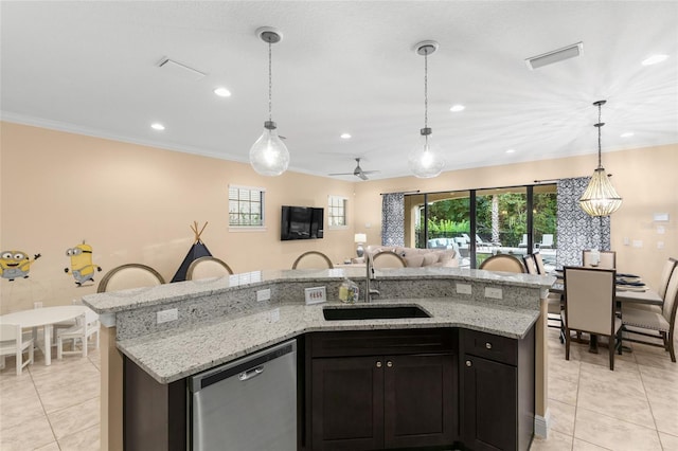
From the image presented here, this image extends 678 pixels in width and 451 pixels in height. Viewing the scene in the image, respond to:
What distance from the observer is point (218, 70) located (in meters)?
2.77

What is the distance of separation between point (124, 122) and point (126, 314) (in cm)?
350

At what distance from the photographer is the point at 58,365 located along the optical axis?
11.2 ft

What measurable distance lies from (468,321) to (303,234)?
5702 mm

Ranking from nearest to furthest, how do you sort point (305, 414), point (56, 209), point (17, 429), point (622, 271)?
point (305, 414) < point (17, 429) < point (56, 209) < point (622, 271)

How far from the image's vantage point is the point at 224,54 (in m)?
2.51

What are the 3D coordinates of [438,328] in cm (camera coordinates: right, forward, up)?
(65, 199, -67)

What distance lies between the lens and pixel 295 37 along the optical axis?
2268mm

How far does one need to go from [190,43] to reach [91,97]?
6.04ft

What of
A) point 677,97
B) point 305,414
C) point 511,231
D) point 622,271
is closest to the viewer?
point 305,414

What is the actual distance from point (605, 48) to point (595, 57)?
0.16 meters

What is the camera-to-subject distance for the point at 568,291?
11.0 feet

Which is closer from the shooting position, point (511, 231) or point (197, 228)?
point (197, 228)

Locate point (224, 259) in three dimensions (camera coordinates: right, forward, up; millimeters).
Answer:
(-2209, 5871, -662)

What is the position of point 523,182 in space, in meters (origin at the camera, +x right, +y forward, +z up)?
(3.87, 6.40, 0.90)

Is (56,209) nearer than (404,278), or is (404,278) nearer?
(404,278)

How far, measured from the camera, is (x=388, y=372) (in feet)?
6.37

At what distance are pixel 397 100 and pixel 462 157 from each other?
3365 mm

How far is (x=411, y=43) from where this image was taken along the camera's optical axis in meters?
2.35

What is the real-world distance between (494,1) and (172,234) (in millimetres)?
5253

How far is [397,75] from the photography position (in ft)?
9.41

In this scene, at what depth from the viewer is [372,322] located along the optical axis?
197cm
